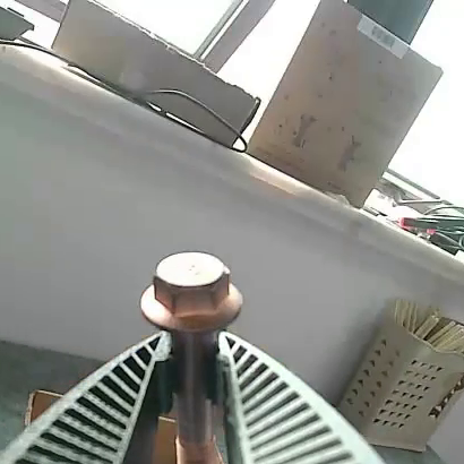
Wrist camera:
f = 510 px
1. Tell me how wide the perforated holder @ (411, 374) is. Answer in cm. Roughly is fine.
14 cm
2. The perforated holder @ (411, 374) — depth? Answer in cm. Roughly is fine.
66 cm
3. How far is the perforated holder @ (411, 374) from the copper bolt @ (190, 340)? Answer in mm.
618 mm
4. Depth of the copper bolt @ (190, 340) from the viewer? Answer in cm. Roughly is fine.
12 cm
